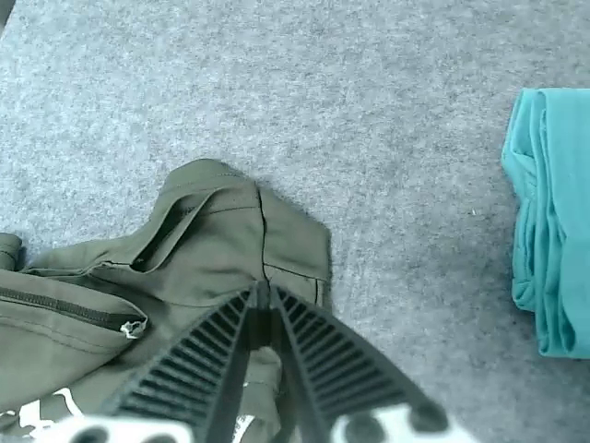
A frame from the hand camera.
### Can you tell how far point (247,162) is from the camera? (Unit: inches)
12 inches

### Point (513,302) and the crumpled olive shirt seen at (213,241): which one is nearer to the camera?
point (513,302)

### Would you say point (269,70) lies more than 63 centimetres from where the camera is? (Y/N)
N

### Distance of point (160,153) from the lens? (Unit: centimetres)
32 centimetres

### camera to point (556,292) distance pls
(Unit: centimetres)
21 centimetres

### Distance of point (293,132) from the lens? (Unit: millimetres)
297 millimetres

